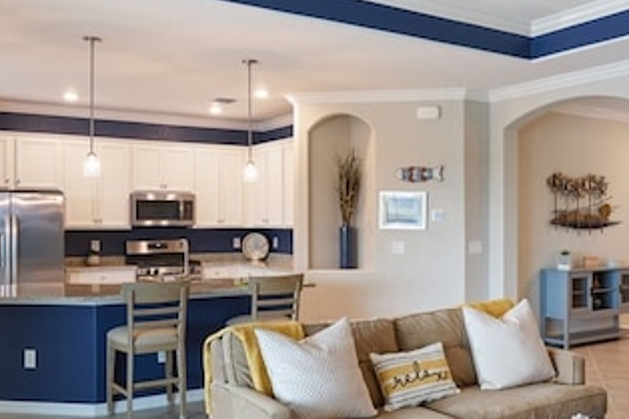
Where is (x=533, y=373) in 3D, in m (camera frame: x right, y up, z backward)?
(1.21, -0.91, -3.78)

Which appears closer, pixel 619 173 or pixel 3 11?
pixel 3 11

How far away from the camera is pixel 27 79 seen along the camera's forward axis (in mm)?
6890

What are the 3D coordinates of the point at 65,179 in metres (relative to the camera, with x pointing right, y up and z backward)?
(-2.67, 0.33, -8.41)

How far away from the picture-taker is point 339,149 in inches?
295

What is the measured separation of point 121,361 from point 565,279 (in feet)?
13.7

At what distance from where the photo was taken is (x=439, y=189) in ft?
21.6

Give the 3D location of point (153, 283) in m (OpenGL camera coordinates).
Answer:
(-1.05, -0.50, -5.04)

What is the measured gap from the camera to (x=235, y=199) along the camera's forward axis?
9321mm

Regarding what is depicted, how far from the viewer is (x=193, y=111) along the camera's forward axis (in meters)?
8.66

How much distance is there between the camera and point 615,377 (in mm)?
5715

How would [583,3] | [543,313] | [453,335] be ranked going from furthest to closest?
[543,313], [583,3], [453,335]

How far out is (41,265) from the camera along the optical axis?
760 centimetres

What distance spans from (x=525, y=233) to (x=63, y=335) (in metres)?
4.35

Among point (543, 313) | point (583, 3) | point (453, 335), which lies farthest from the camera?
point (543, 313)

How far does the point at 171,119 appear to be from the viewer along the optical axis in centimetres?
901

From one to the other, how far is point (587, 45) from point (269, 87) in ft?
9.80

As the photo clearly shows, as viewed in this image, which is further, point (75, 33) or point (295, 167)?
point (295, 167)

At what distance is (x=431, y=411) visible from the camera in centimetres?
341

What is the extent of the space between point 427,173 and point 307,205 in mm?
1297

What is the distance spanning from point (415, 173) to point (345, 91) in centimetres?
102

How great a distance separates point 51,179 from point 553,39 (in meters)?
5.68

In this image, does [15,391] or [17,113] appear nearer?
[15,391]
